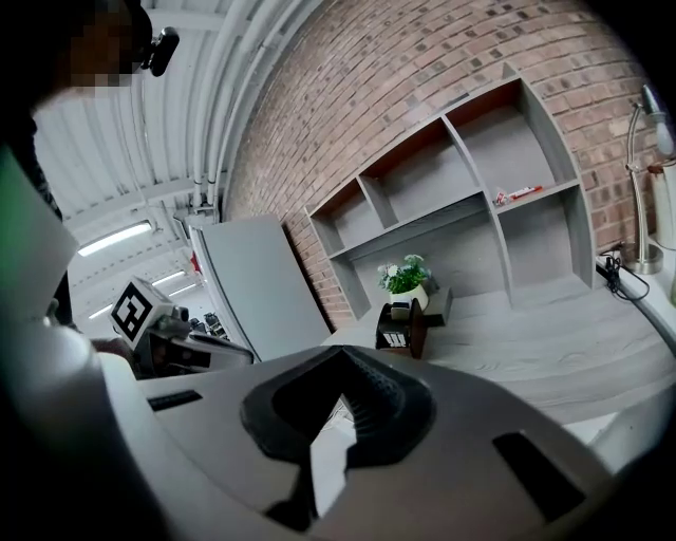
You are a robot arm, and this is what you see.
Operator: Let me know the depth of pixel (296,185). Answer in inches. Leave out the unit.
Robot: 35.7
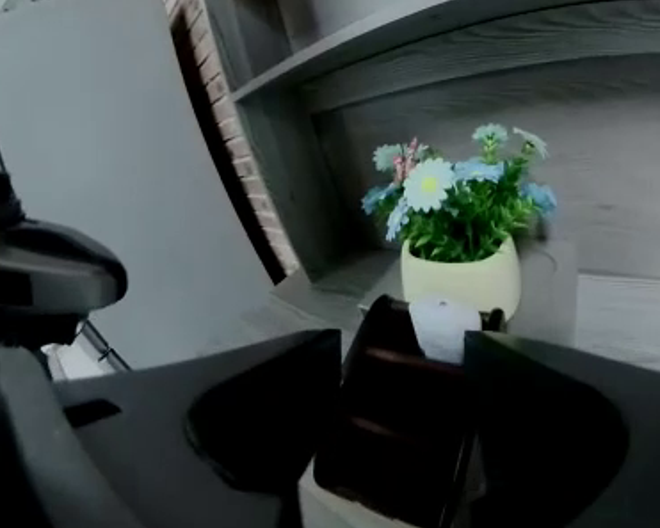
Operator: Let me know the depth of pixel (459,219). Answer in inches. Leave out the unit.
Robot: 7.6
